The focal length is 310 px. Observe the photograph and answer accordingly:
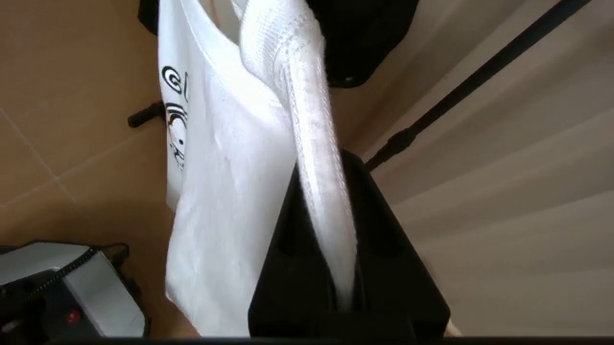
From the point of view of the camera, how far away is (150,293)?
100.5 centimetres

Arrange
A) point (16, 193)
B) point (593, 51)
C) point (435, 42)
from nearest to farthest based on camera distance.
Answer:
1. point (593, 51)
2. point (435, 42)
3. point (16, 193)

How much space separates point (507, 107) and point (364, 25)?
0.358 meters

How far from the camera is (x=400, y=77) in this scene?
81.1 centimetres

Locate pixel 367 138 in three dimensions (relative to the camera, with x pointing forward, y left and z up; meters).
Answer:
(1.038, -0.206, 0.117)

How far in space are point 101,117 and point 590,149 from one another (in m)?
1.458

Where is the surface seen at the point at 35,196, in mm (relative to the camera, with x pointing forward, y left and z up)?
(977, 879, -77)

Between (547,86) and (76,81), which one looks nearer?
(547,86)

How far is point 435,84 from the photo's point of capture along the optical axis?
0.751 meters

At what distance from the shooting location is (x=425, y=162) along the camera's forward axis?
0.918 meters

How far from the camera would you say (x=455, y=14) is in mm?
624

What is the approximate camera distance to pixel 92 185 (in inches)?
41.80

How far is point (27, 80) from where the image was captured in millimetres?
1103

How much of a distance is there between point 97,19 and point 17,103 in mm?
481

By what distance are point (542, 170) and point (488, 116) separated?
173 mm

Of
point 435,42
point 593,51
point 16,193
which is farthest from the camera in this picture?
point 16,193

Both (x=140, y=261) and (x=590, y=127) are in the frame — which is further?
(x=140, y=261)

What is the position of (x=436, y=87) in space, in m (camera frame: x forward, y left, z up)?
(0.753, -0.319, 0.210)

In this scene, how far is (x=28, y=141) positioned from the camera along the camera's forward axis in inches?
40.57

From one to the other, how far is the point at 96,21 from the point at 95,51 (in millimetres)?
152

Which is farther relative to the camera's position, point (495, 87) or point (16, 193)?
point (16, 193)

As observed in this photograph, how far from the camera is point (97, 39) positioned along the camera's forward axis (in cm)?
125.6

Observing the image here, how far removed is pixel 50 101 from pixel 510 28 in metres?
1.428
